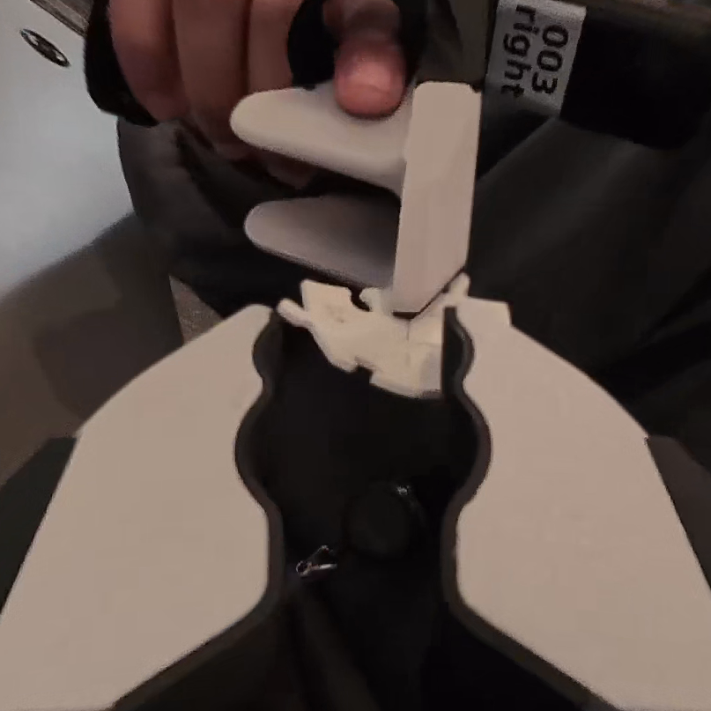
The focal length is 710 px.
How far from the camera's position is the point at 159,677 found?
0.064 metres

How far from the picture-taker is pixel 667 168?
302mm

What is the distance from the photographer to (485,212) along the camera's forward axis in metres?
0.347

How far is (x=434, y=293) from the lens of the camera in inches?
6.03

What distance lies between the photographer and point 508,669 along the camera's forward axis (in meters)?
0.067
